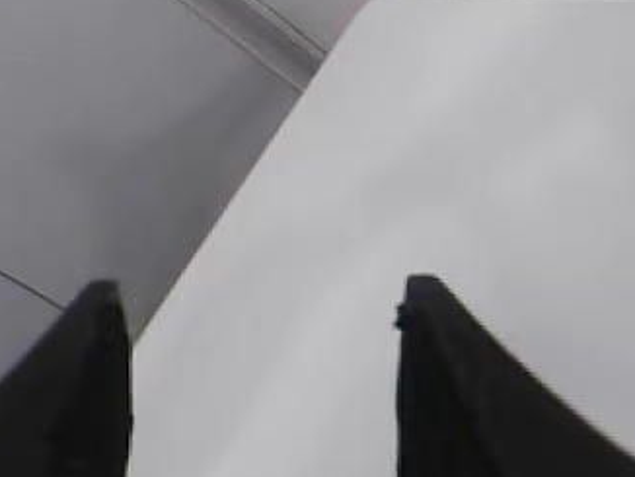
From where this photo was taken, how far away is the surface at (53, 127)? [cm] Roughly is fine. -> 117
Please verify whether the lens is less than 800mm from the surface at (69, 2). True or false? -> false
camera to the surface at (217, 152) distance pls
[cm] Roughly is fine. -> 125
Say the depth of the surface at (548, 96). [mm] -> 575
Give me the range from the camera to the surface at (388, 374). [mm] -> 553
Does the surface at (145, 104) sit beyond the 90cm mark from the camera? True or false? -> true
